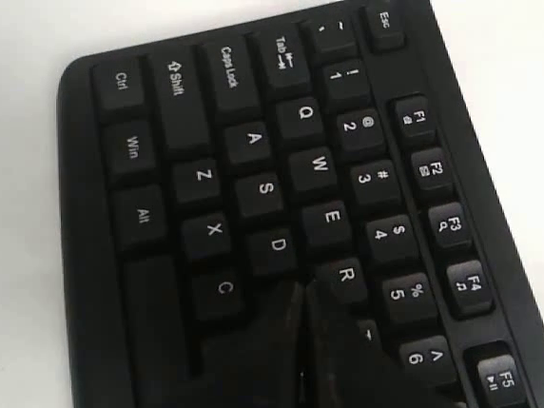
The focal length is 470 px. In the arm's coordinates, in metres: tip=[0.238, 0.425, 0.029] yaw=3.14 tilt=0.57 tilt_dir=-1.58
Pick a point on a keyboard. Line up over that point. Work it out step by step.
Keyboard: at (300, 145)
Spot straight below the gripper: (300, 335)
Error right in the image ~ -0.002 m
Error up in the image ~ 0.062 m
Image right, in the arm's axes = (cos(yaw), sin(yaw)) = (cos(3.14), sin(3.14)) = (-1.000, 0.002)
Image up, in the arm's axes = (-sin(yaw), cos(yaw)) = (-0.002, -1.000)
Move = error right * image right + error up * image up = -0.002 * (-1.000, 0.002) + 0.062 * (-0.002, -1.000) = (0.002, -0.062) m
New position = tip + move = (0.238, 0.425) + (0.002, -0.062) = (0.240, 0.363) m
Length of the move = sqrt(0.002**2 + (-0.062)**2) = 0.062 m
Already lined up (within 0.02 m)? 0.062 >= 0.02, so no
